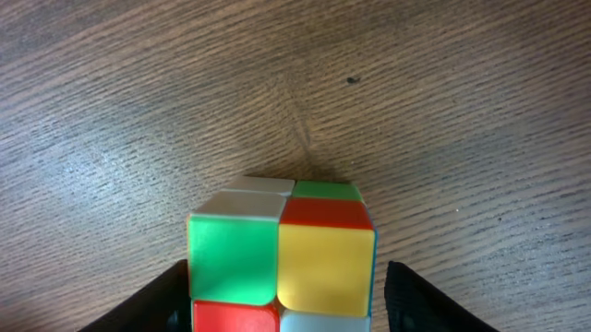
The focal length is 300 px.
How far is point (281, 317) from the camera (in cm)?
8.0
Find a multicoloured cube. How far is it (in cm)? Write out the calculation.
Location: (282, 235)
Endpoints: (188, 254), (375, 254)
Size in pixels = 375 - 188 = 187 px
Actual size ≈ 4.8 cm
Distance = focal length * actual size / size in pixels = 300 * 4.8 / 187 = 7.7 cm
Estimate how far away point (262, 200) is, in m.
0.092
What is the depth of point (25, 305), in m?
0.146
